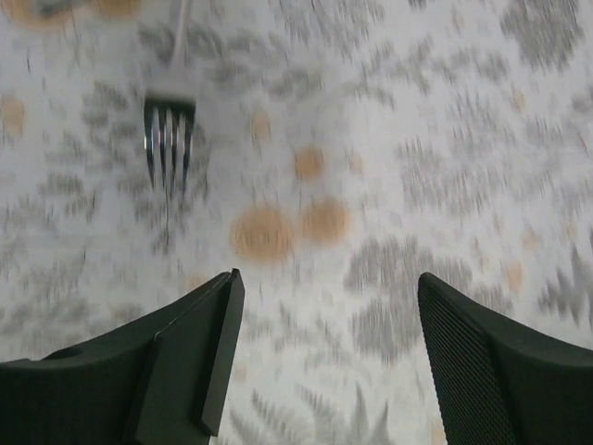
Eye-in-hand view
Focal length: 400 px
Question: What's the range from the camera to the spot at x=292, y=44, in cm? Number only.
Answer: 24.0

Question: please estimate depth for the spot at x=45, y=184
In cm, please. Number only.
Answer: 24.7

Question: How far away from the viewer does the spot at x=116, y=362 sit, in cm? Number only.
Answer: 6.8

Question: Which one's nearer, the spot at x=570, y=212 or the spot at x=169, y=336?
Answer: spot at x=169, y=336

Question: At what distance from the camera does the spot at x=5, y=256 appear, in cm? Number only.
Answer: 25.2

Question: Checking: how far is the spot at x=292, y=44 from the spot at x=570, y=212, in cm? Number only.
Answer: 22.2

